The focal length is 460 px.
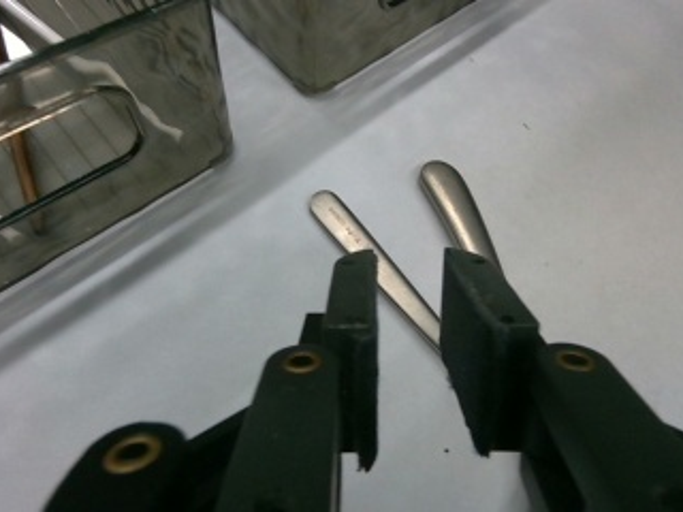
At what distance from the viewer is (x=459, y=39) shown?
0.230 metres

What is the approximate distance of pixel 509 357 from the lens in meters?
0.074

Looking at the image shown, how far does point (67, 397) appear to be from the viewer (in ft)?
0.502

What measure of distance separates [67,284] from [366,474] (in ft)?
0.398

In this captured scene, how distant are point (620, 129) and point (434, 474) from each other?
0.602 ft

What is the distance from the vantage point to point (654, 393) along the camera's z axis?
0.168 metres

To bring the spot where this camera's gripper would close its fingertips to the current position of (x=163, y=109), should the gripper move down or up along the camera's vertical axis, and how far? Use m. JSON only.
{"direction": "up", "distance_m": 0.053}

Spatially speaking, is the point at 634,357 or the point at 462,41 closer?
the point at 634,357

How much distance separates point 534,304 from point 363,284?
0.374 ft

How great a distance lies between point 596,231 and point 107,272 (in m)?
0.196

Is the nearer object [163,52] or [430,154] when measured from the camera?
[163,52]

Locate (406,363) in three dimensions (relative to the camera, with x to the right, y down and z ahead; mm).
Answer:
(24, 39, 166)

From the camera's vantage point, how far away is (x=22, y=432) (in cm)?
14.8

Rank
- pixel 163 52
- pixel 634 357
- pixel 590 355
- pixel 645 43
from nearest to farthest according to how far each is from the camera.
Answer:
1. pixel 590 355
2. pixel 163 52
3. pixel 634 357
4. pixel 645 43

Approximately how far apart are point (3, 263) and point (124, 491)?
5.05 inches

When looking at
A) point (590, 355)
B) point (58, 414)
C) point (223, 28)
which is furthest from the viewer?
point (223, 28)

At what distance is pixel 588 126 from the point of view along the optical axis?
0.708ft

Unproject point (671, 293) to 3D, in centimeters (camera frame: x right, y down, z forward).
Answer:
(13.9, 1.6, 18.5)

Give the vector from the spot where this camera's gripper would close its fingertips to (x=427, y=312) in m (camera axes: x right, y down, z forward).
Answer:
(0.016, 0.014, 0.059)

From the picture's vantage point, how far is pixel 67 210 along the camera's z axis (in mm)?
150

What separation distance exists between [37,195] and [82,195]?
37 mm

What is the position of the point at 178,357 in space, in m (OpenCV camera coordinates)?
(-0.055, 0.034, 0.161)

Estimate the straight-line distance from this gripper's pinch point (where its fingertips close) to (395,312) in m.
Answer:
0.061

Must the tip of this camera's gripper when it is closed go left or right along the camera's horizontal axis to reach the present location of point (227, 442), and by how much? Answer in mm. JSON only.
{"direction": "left", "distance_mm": 33}

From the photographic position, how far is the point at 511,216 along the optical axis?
0.193 meters

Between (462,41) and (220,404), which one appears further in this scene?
(462,41)

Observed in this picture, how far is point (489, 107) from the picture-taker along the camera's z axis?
21.5 centimetres
